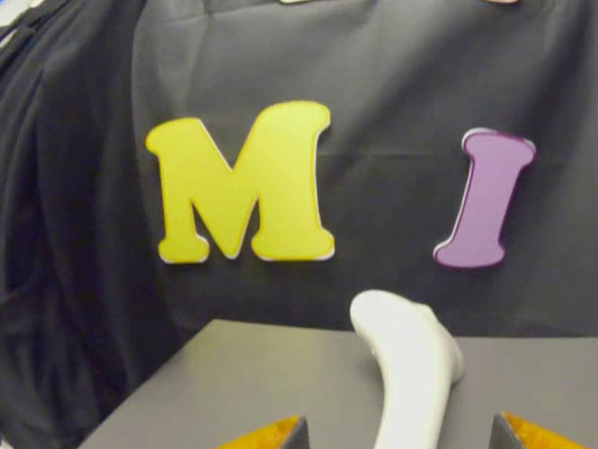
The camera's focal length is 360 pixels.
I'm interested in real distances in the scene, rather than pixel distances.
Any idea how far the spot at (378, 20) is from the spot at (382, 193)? About 40.2 centimetres
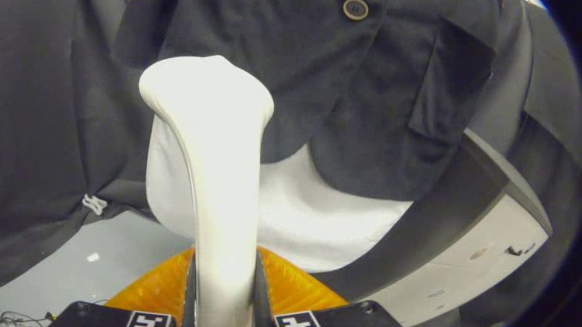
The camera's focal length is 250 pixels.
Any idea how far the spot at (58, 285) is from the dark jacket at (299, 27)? About 126.7 centimetres
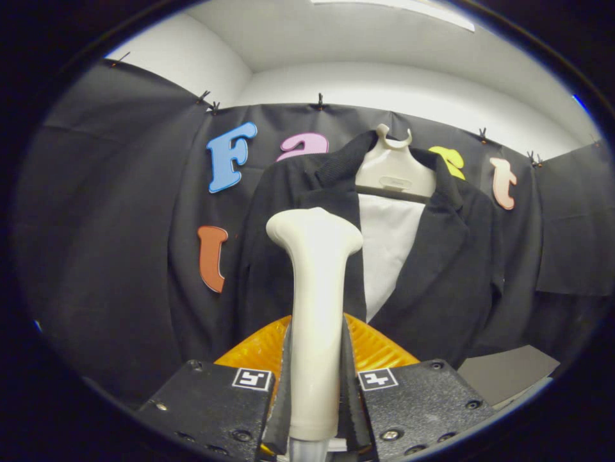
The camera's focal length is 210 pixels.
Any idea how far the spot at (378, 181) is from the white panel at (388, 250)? About 11.7 centimetres
